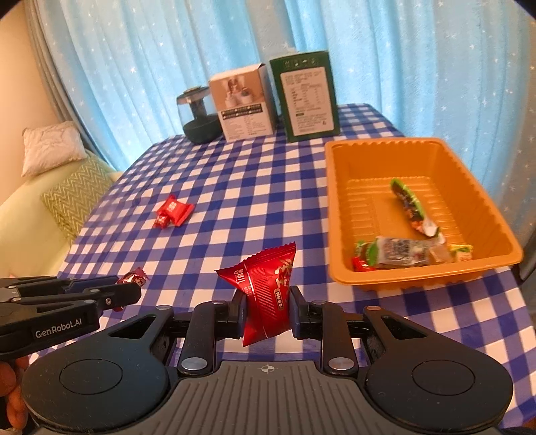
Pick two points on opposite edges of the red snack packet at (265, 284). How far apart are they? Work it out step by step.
Physical size: about 4.6 cm
Edges: (254, 254), (282, 332)
Apparent size = sqrt((282 - 254)^2 + (332 - 254)^2) = 83 px
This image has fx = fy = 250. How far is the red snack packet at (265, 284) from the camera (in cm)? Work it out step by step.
Distance from the camera = focal length * physical size / apparent size = 250 * 4.6 / 83 = 13.9 cm
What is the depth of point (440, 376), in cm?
4.4
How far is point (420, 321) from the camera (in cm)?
21.3
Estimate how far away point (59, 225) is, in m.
1.040
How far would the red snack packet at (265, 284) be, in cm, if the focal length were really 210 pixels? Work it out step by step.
Distance from the camera = focal length * physical size / apparent size = 210 * 4.6 / 83 = 11.6 cm
